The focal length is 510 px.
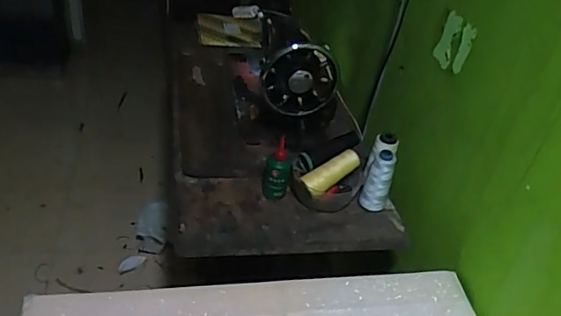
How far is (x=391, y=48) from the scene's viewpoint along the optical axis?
936mm

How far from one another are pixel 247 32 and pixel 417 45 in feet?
1.958

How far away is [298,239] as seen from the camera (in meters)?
0.816

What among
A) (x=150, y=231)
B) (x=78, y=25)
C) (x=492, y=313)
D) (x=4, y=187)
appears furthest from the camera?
(x=78, y=25)

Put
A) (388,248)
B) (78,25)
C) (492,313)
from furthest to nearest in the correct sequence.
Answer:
(78,25) → (388,248) → (492,313)

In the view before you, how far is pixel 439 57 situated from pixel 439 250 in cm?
31.1

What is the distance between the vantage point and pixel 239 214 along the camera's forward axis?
850 millimetres

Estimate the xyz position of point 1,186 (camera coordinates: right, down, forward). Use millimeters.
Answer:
(-1015, 103, 1833)

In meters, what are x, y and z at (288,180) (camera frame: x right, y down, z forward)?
(0.014, 0.040, 0.873)

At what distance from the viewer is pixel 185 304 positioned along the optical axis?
671 millimetres

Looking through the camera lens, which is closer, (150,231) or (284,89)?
(284,89)

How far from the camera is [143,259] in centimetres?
163.1

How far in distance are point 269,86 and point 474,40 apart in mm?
340

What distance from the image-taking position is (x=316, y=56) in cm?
88.7

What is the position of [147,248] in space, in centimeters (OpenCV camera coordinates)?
(-43.3, 29.5, 163.8)

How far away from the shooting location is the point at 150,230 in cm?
163.6

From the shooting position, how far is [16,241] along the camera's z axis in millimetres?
1645

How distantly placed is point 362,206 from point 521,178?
30.0cm

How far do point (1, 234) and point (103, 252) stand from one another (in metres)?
0.345

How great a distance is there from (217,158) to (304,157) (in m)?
0.160

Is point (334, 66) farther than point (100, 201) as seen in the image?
No

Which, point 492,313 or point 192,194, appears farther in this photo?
point 192,194

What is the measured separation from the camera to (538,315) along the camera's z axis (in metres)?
0.614
